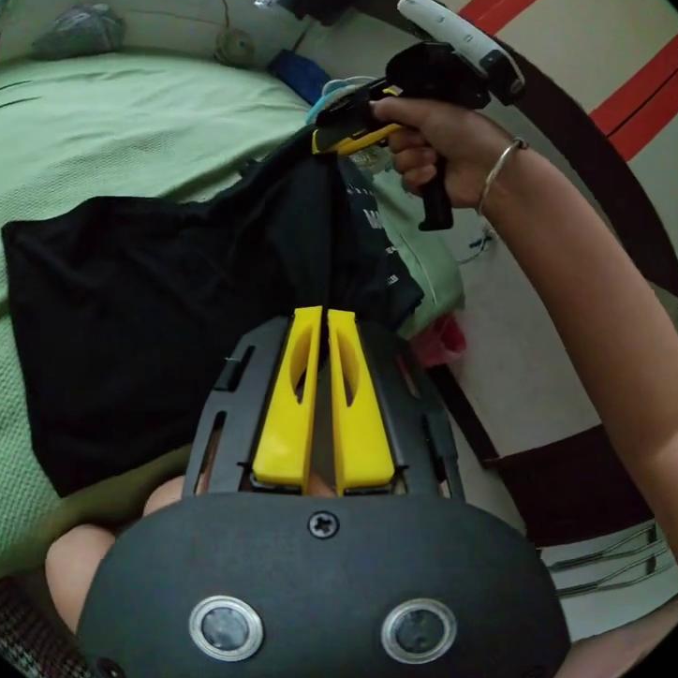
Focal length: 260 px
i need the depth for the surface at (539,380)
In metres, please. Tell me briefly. The surface at (539,380) is at a depth of 1.027 metres.
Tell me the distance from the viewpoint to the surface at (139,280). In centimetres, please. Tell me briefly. The surface at (139,280) is at a depth of 26.3 centimetres.
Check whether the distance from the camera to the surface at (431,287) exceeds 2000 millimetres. No.
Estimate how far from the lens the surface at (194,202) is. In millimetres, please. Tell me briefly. From the lens, the surface at (194,202) is about 345 millimetres away.
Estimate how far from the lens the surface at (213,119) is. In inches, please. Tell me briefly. The range from the camera to the surface at (213,119) is 20.0 inches.
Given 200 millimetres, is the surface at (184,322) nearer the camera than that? No.
